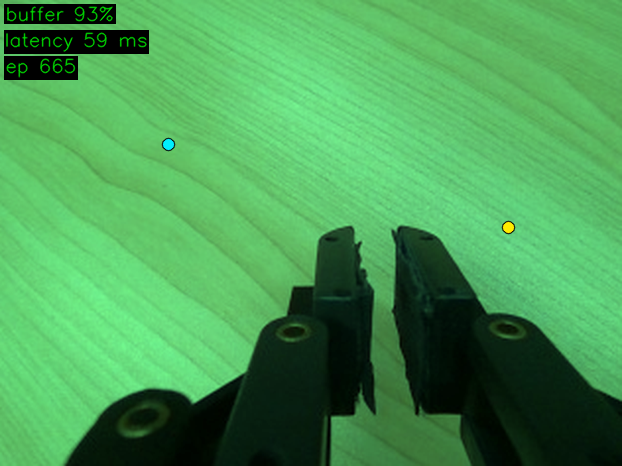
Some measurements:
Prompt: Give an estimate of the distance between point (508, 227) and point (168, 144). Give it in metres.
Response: Just about 0.124 metres.

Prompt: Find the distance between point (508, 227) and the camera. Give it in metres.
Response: Estimated at 0.131 metres.

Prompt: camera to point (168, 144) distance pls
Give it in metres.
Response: Depth: 0.163 metres.

